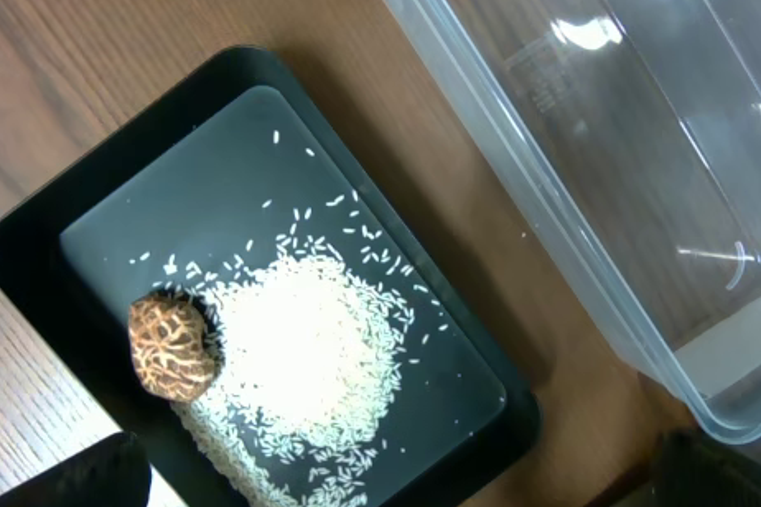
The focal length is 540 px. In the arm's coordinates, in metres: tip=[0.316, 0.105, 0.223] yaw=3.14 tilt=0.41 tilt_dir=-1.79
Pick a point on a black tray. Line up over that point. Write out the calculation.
Black tray: at (107, 213)
Going straight down, the gripper lands at: (364, 304)
Gap right in the image ~ -0.150 m
Gap up in the image ~ 0.054 m
Image right, in the arm's axes = (cos(yaw), sin(yaw)) = (cos(3.14), sin(3.14)) = (-1.000, 0.002)
Image up, in the arm's axes = (-sin(yaw), cos(yaw)) = (-0.002, -1.000)
Move = gap right * image right + gap up * image up = -0.150 * (-1.000, 0.002) + 0.054 * (-0.002, -1.000) = (0.150, -0.054) m
Target = tip + move = (0.316, 0.105) + (0.150, -0.054) = (0.466, 0.051) m
Distance to move = sqrt(0.150**2 + (-0.054)**2) = 0.159 m
Lined up before the move (within 0.02 m)? 0.159 >= 0.02, so no
